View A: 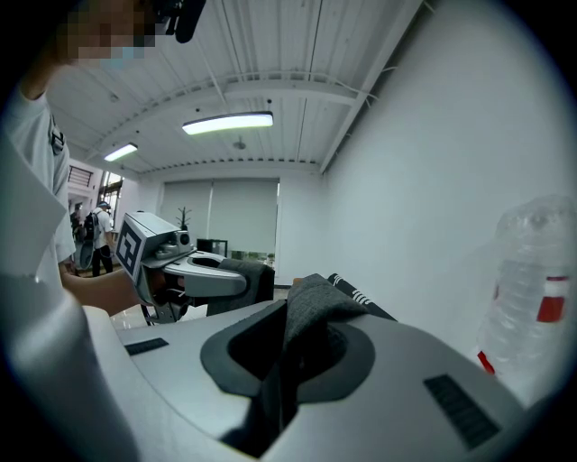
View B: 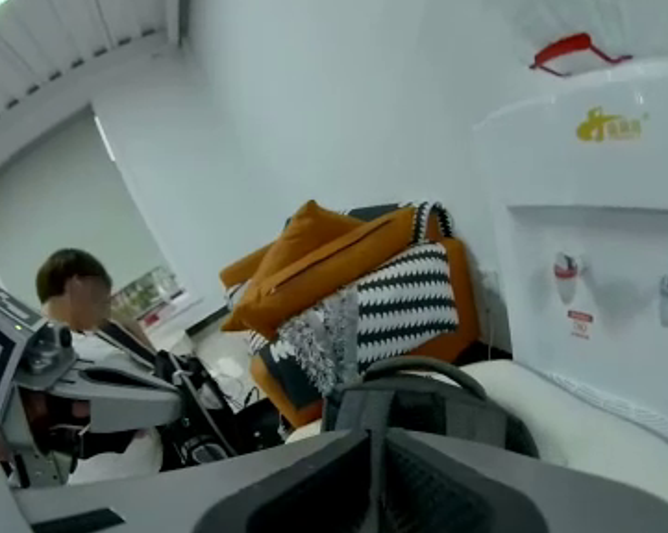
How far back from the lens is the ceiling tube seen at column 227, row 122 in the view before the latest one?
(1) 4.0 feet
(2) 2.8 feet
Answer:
1
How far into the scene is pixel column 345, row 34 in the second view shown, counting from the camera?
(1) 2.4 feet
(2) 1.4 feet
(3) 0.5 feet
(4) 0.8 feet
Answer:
1
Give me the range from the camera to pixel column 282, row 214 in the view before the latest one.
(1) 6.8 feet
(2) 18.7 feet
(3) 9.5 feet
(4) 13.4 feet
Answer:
3
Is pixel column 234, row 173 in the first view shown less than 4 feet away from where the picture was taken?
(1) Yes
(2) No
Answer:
2
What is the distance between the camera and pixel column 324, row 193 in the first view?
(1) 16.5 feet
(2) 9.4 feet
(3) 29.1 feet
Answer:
2
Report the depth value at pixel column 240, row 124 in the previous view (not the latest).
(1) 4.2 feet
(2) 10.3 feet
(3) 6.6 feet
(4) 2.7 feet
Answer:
1
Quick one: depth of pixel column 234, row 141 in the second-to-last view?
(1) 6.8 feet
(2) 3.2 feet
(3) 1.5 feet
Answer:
1
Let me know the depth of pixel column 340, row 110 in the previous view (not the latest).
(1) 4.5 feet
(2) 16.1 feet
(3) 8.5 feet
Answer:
1
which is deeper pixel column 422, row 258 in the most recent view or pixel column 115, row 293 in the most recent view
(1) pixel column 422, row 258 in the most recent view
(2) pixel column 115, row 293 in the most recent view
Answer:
2
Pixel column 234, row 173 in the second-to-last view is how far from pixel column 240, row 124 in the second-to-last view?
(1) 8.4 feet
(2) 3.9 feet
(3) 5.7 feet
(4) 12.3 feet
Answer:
3
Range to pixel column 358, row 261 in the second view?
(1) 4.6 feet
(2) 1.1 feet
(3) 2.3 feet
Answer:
3
